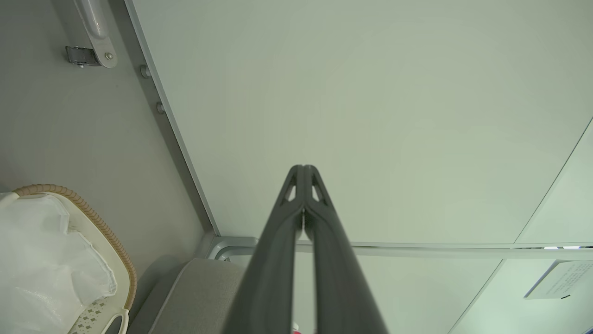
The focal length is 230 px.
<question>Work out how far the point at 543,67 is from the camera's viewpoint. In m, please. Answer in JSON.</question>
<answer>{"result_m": 0.47}</answer>
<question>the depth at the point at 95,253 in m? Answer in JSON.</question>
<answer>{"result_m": 0.39}</answer>
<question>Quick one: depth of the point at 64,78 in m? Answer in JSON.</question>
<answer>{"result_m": 0.43}</answer>
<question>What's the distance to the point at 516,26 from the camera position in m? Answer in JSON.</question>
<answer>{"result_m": 0.44}</answer>
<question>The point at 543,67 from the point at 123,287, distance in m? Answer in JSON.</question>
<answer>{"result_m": 0.99}</answer>
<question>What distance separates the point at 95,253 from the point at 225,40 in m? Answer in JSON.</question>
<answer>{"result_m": 0.51}</answer>
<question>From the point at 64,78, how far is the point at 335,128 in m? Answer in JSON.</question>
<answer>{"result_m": 0.61}</answer>
